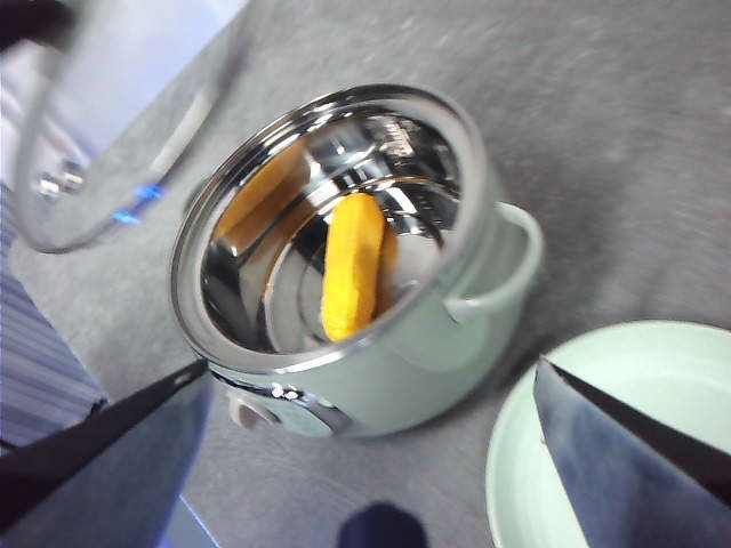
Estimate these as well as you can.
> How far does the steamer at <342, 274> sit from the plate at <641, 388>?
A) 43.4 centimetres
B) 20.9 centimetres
B
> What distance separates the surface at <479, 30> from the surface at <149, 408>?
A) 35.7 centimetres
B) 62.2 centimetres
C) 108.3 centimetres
B
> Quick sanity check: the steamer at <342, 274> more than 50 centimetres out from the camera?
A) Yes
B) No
B
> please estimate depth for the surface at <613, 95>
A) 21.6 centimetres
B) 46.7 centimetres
B
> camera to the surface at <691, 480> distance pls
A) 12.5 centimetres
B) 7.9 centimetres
B
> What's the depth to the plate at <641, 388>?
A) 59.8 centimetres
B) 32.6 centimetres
B
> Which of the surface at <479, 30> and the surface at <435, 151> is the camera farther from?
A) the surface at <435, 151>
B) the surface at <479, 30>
B
